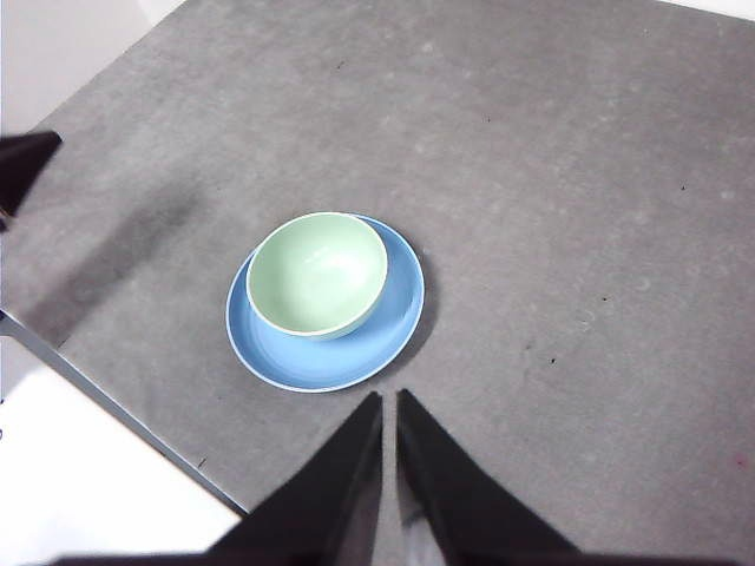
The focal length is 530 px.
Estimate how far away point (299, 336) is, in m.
0.472
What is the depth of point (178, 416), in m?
0.507
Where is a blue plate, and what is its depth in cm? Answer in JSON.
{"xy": [291, 362], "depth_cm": 50.8}
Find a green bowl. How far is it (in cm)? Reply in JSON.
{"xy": [319, 271], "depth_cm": 54.2}
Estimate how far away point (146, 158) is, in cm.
68.3
